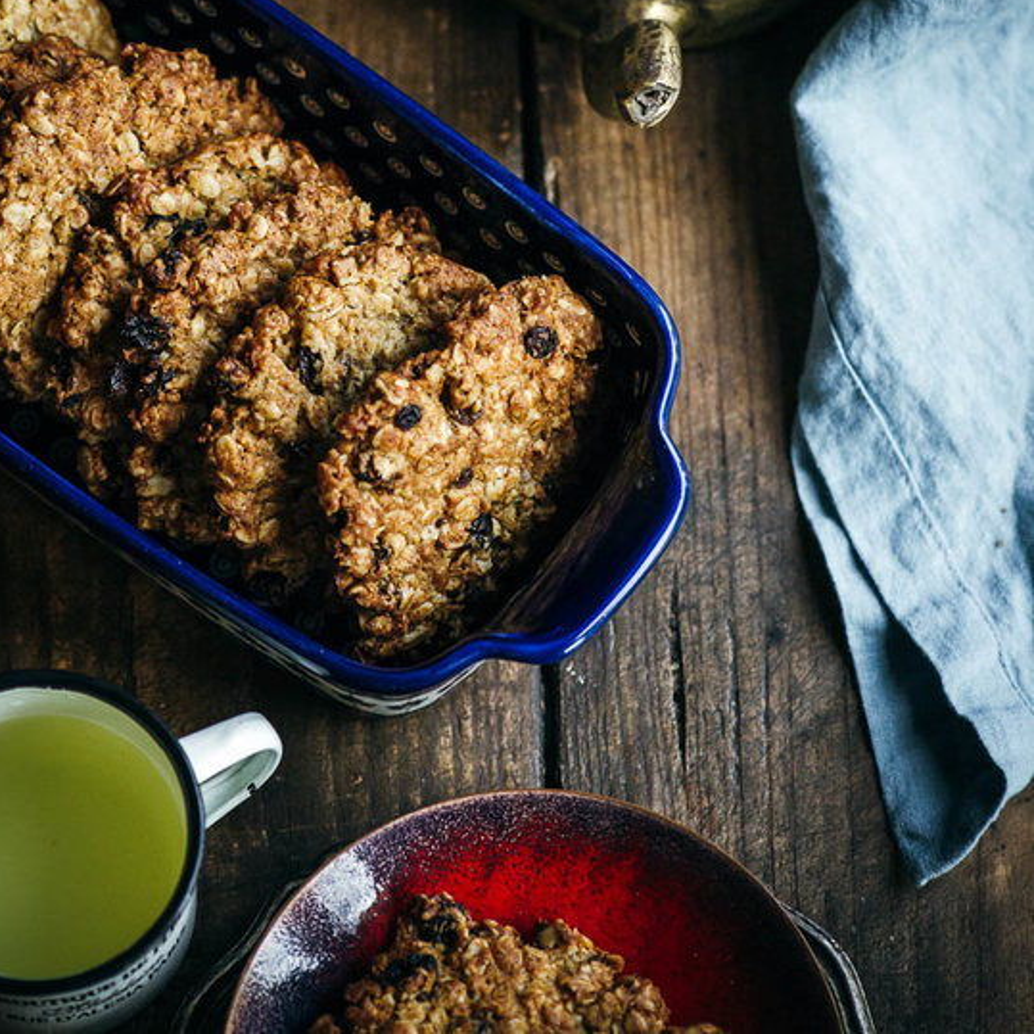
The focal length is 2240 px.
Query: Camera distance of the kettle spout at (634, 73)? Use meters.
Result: 0.582 meters from the camera.
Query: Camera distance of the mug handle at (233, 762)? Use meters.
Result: 0.556 meters from the camera.
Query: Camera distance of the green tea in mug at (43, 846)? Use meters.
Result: 0.562 meters from the camera.
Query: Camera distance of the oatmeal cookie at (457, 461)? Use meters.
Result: 0.538 meters from the camera.
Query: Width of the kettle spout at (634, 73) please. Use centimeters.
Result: Just about 2.8 centimeters.
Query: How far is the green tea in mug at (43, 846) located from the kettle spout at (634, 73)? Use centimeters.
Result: It comes to 24.8 centimeters.
